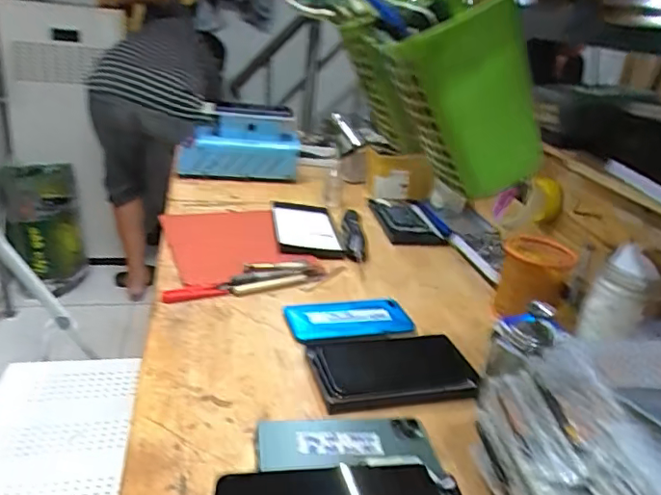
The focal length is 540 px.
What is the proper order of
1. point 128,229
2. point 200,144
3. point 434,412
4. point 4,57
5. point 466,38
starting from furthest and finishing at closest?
point 128,229 → point 4,57 → point 200,144 → point 434,412 → point 466,38

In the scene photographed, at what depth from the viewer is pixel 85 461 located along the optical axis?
2.612 feet

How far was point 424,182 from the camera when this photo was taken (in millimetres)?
1018

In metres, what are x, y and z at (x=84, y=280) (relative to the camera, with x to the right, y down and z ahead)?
(-0.859, 0.116, 1.883)

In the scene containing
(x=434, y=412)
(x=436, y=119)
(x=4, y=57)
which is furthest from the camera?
(x=4, y=57)

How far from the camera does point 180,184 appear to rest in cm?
105.9

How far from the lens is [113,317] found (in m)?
1.865

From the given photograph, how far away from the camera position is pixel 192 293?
0.670 meters

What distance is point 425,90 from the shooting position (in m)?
0.311

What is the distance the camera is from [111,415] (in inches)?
34.43

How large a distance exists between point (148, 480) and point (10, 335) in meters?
1.506

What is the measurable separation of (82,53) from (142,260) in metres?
0.769

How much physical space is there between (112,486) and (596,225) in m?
0.743

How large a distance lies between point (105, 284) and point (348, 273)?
4.634 ft

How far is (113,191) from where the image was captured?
1751mm

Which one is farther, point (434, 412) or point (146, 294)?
point (146, 294)

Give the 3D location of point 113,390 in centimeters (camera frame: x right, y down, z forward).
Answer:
(-37.7, 24.8, 93.6)

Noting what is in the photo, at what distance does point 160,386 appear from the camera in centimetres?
52.3

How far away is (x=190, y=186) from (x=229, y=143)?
114 millimetres

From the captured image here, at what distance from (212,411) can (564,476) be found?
302 mm

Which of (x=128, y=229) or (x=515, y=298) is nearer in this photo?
(x=515, y=298)

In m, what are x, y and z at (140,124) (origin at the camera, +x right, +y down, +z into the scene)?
(-0.552, -0.356, 1.566)

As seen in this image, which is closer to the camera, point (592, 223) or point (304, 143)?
point (592, 223)
